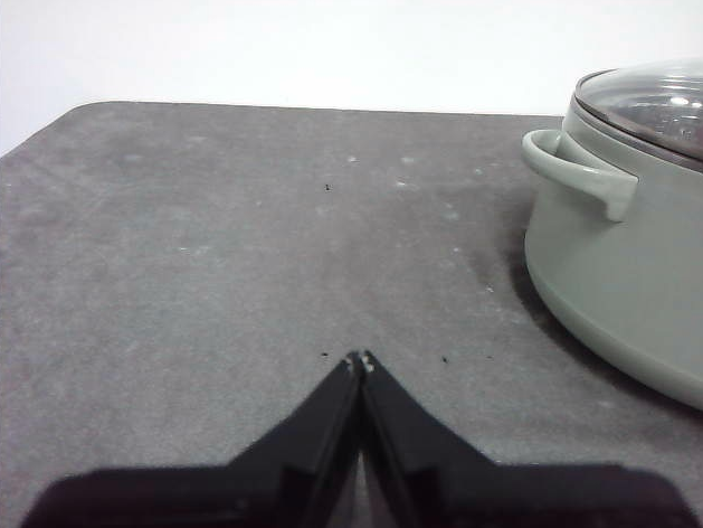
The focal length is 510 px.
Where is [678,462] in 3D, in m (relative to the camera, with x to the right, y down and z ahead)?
(0.163, 0.099, 0.251)

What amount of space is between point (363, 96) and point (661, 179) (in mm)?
564

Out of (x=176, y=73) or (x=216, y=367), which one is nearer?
(x=216, y=367)

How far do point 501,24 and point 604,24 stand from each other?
0.15 meters

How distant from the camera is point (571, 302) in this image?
295 mm

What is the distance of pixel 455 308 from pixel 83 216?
31.9cm

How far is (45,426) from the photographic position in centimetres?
25.5

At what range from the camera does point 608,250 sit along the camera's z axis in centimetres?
26.7

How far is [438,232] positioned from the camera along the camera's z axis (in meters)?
0.44

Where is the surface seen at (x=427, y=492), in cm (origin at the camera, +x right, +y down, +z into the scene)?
(0.9, 2.7, 6.0)

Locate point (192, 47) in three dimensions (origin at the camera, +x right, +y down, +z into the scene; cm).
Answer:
(-21.5, -29.4, 69.7)

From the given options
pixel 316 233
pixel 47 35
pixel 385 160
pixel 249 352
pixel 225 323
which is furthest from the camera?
pixel 47 35

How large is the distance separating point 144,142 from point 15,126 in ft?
0.90

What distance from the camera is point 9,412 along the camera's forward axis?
26.2cm

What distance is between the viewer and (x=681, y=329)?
246 millimetres

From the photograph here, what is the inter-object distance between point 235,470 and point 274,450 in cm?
2.7

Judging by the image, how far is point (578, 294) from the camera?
0.29 metres

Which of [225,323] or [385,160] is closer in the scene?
[225,323]

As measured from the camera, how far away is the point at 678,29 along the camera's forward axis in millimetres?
718

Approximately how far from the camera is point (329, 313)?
340 mm

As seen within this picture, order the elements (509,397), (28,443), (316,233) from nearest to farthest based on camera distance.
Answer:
(28,443), (509,397), (316,233)

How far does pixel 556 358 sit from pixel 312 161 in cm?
35.5

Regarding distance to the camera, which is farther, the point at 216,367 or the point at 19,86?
the point at 19,86
